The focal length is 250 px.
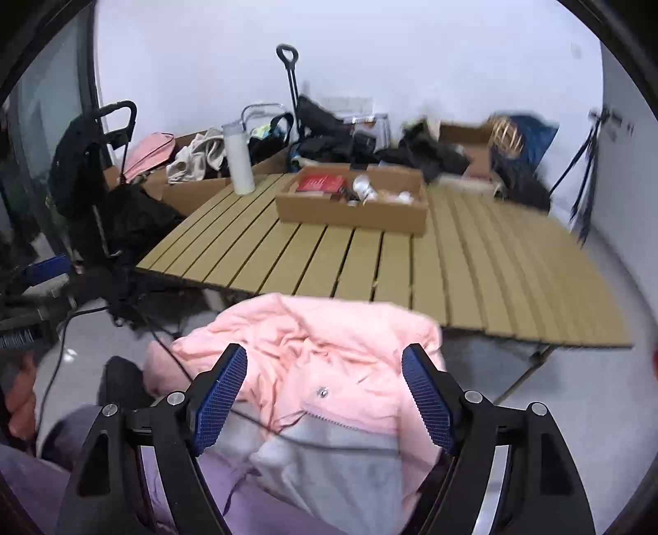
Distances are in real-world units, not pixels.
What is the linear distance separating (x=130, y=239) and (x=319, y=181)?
718 millimetres

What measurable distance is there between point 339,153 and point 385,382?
786mm

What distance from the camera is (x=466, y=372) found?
2.397 ft

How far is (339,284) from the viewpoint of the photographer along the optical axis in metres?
0.393

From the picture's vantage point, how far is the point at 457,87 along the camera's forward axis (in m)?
0.791

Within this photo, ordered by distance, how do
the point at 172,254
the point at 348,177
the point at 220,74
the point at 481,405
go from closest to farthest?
the point at 481,405 < the point at 172,254 < the point at 348,177 < the point at 220,74

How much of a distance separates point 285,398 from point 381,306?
15.4 centimetres

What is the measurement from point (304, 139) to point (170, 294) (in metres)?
0.824

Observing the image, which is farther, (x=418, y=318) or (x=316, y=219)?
(x=316, y=219)

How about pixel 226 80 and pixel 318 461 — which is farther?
pixel 226 80

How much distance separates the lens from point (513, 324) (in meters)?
0.306

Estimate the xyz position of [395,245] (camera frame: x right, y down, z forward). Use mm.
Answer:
(134, -64, 462)

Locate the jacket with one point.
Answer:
(313, 350)

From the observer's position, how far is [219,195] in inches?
28.09

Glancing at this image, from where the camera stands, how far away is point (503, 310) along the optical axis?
32.8cm

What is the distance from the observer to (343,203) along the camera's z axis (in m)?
0.474

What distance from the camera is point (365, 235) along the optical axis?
19.31 inches

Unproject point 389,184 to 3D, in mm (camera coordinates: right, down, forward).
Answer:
(170, -250, 617)
